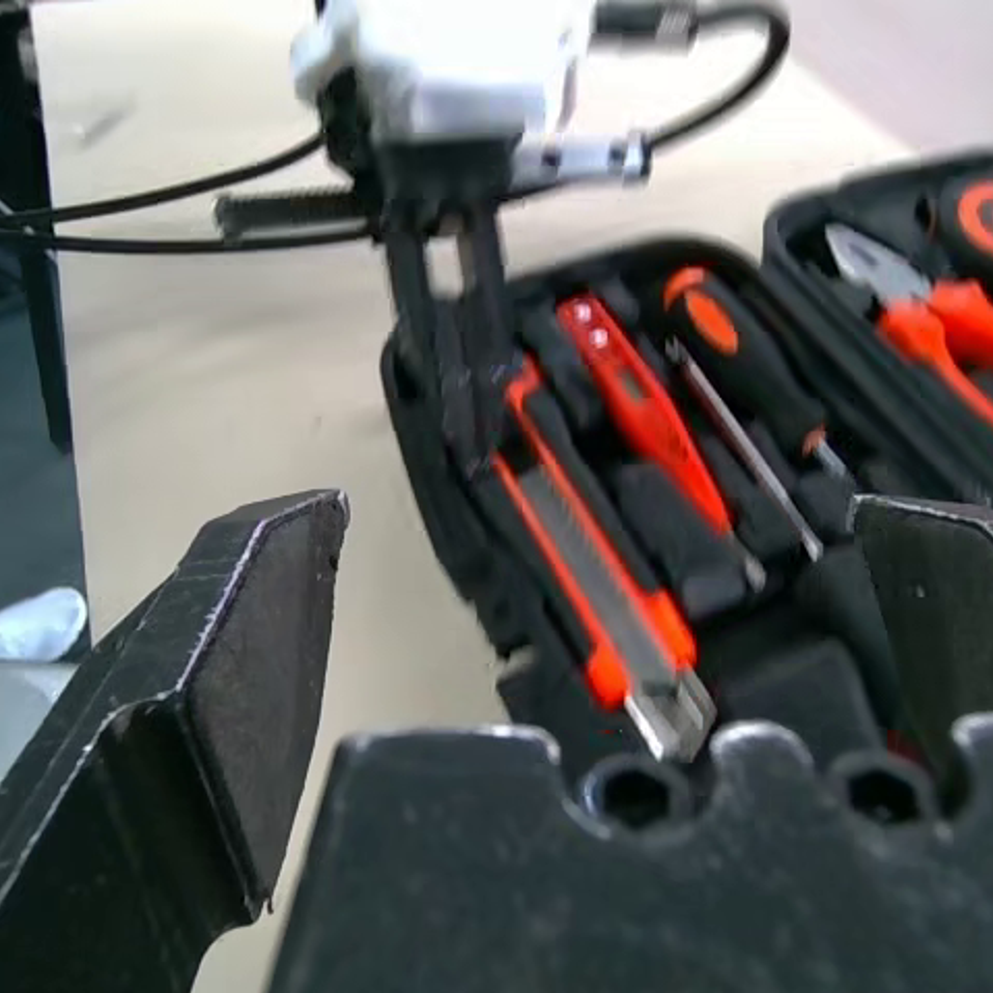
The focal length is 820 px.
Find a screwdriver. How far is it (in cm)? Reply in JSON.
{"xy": [718, 330], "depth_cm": 27.9}
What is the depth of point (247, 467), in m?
0.28
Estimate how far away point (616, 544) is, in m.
0.23
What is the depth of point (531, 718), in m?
0.20
